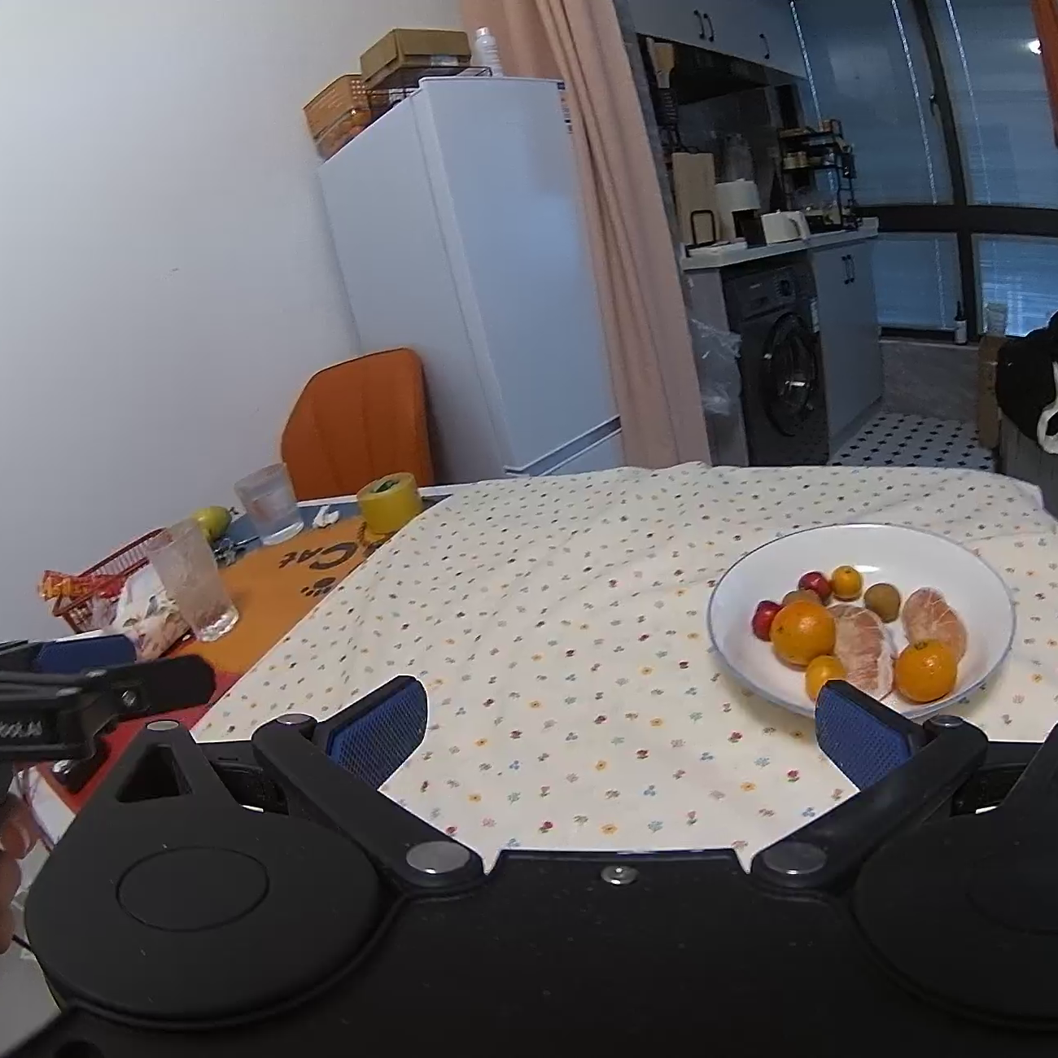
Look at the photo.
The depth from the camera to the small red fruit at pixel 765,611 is 40.0 cm.
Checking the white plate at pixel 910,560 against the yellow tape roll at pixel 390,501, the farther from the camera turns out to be the yellow tape roll.
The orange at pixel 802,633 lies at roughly 35.9 cm from the camera.
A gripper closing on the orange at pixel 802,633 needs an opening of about 4.1 cm.
